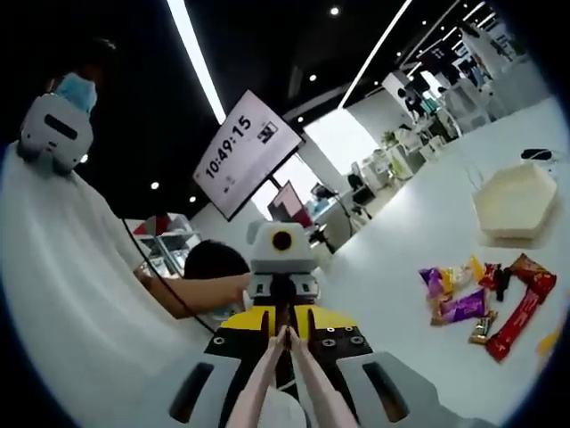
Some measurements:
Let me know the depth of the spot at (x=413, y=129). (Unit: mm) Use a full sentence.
The camera is separated from the spot at (x=413, y=129) by 2532mm.
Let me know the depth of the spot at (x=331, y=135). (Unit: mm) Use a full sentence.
The camera is separated from the spot at (x=331, y=135) by 4652mm.
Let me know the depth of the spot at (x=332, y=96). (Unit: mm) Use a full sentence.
The camera is separated from the spot at (x=332, y=96) by 4046mm.
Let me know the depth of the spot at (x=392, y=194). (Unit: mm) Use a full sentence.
The camera is separated from the spot at (x=392, y=194) by 3388mm.
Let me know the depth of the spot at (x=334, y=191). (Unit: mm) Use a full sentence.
The camera is separated from the spot at (x=334, y=191) by 4514mm.
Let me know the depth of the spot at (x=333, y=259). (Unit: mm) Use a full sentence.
The camera is separated from the spot at (x=333, y=259) by 673mm.
